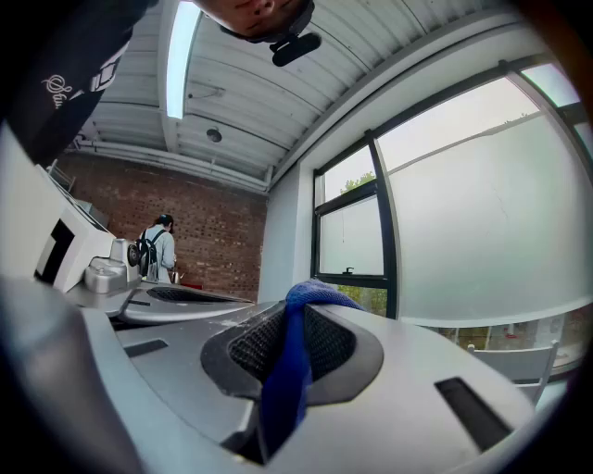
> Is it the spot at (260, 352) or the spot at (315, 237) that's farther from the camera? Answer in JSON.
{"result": "spot at (315, 237)"}
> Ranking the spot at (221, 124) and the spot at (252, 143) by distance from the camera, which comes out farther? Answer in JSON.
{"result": "spot at (252, 143)"}
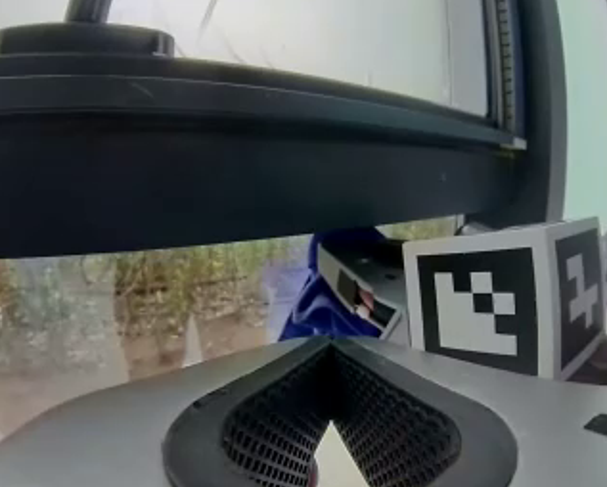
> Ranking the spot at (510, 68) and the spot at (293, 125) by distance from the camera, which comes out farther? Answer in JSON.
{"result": "spot at (510, 68)"}
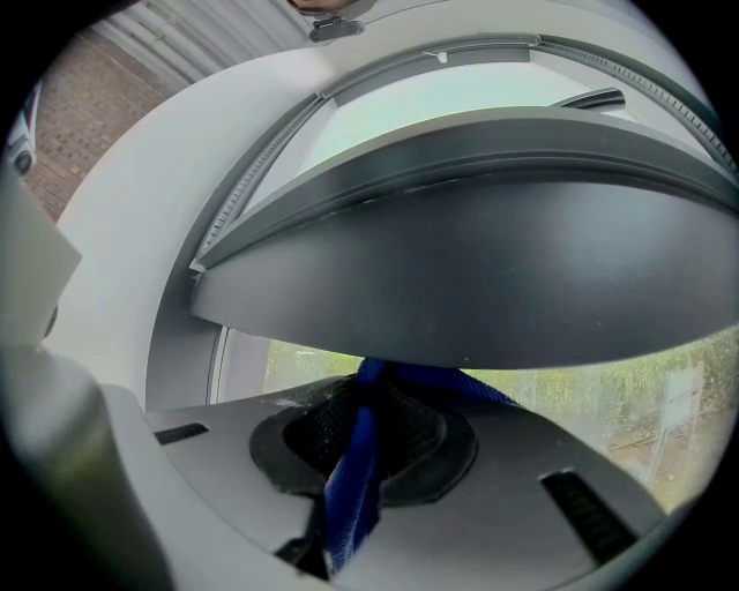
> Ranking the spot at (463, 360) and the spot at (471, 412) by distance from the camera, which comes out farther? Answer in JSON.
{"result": "spot at (463, 360)"}
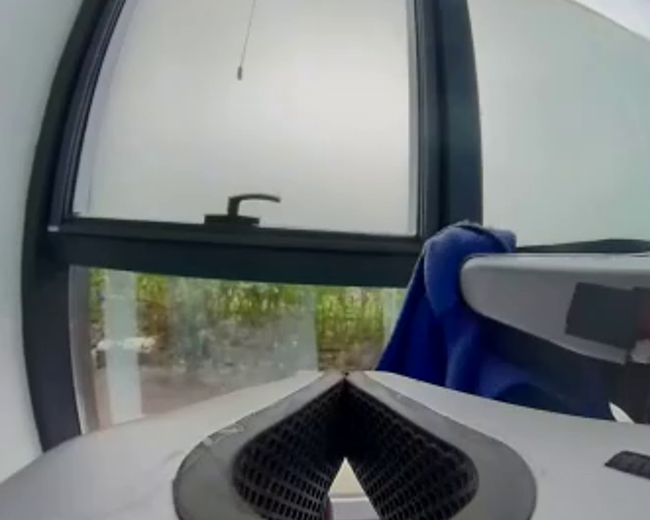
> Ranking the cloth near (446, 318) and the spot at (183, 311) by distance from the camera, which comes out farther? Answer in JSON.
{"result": "spot at (183, 311)"}
